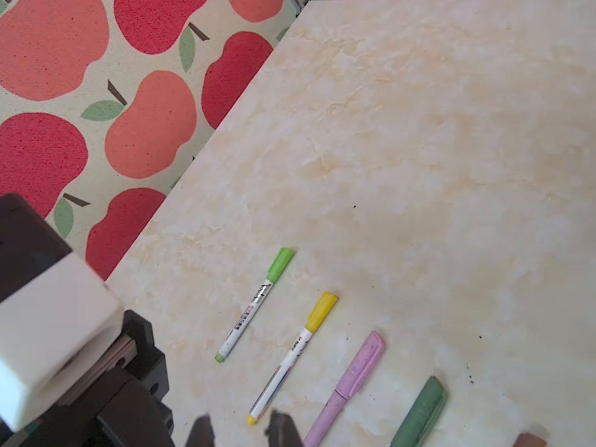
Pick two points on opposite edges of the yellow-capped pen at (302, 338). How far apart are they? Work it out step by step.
Real span ~ 14.0 cm
Opposite edges: (247, 421), (332, 294)
Span in the image = sqrt((332 - 247)**2 + (421 - 294)**2) = 153 px
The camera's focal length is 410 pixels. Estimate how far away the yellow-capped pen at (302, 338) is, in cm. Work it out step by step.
Distance from the camera = focal length * real span / span in the image = 410 * 14.0 / 153 = 37.5 cm
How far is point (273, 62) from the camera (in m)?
0.701
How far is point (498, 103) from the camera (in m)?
0.401
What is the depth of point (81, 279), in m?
0.106
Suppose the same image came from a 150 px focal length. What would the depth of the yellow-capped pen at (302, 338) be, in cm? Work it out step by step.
Distance from the camera = focal length * real span / span in the image = 150 * 14.0 / 153 = 13.7 cm
